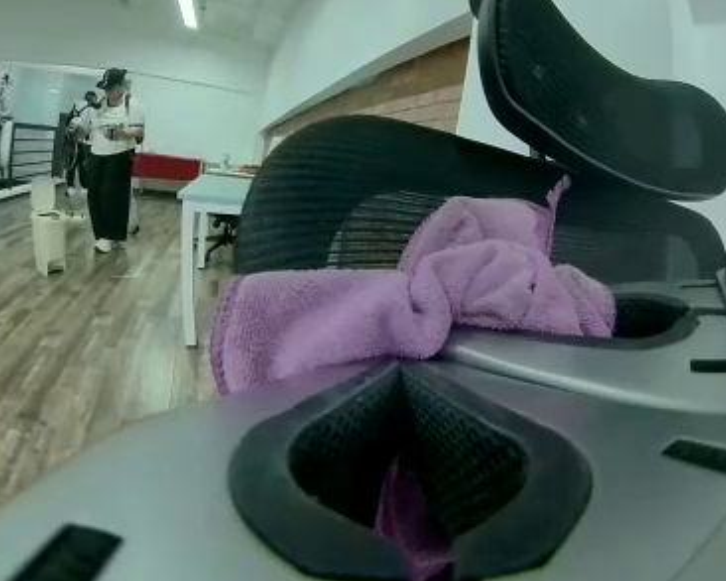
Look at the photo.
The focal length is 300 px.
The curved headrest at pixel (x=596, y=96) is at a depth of 0.13 m.
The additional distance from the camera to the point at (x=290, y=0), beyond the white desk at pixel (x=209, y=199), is 1.21 m.
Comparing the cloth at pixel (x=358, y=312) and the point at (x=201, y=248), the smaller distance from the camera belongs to the cloth at pixel (x=358, y=312).
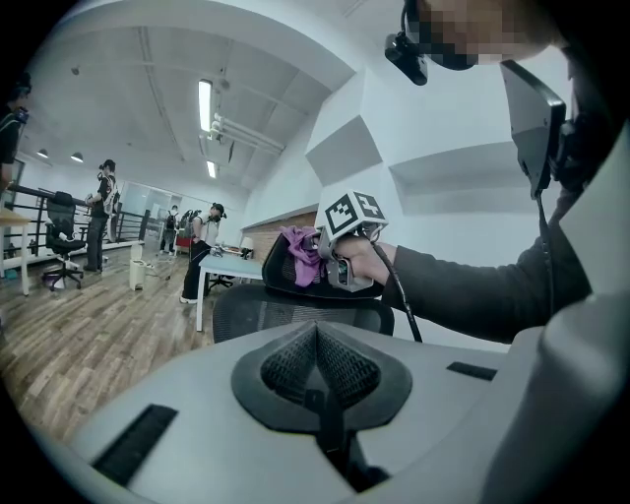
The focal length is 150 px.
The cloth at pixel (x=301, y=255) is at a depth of 0.34 m.
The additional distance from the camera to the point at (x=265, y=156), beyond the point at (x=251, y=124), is 0.72 m.
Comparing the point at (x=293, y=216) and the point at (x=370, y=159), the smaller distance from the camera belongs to the point at (x=370, y=159).
